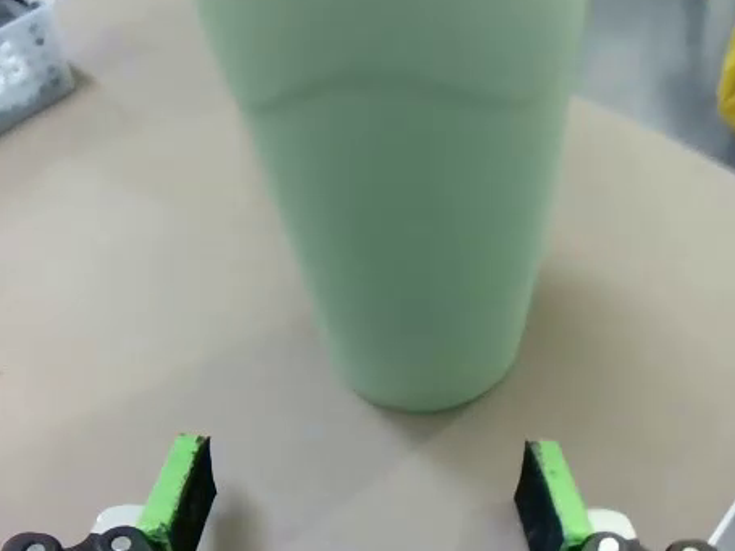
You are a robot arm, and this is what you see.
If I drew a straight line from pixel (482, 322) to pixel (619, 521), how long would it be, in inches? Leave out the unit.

2.3

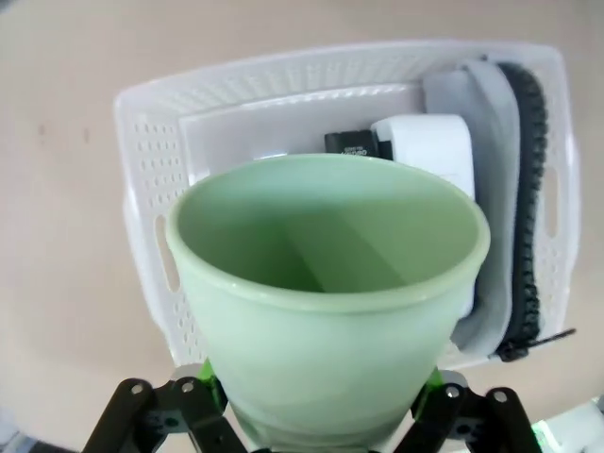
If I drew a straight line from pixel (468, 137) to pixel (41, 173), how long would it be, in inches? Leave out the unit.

14.1

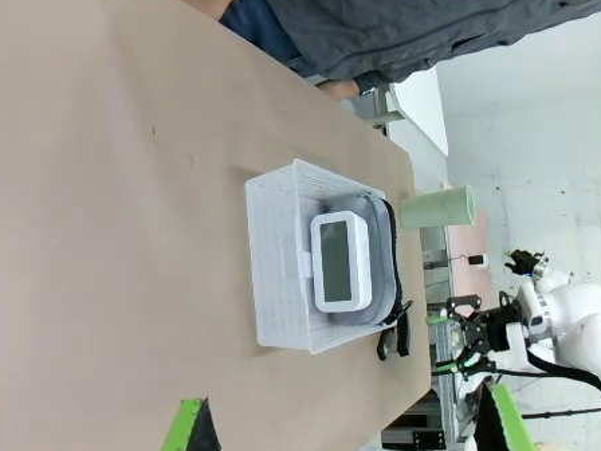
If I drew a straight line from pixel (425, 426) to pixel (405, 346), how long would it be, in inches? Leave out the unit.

55.0

